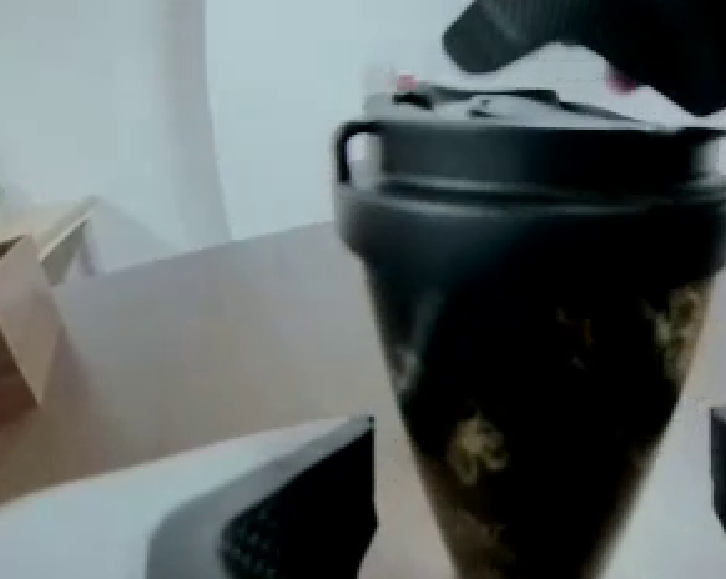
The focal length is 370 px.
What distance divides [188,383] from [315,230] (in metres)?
0.385

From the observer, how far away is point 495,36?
0.113 m

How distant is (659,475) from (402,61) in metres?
1.815

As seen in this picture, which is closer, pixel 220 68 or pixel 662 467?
pixel 662 467

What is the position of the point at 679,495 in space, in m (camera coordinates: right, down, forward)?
(0.149, 0.118, 0.138)

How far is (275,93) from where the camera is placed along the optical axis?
4.827 feet

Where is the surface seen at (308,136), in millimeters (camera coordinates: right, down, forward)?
(-258, -631, 1587)

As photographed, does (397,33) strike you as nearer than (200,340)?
No

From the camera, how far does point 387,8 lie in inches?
63.92

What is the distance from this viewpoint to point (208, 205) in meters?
1.746

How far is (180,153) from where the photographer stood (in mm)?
1617

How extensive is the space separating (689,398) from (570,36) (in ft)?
0.790

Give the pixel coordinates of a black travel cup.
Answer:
(540, 375)

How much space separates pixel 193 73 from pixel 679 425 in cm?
188.6

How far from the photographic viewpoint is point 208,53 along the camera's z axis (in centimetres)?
132.7

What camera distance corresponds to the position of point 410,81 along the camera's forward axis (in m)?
1.561

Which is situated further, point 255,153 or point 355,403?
point 255,153

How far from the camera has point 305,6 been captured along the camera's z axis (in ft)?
4.420
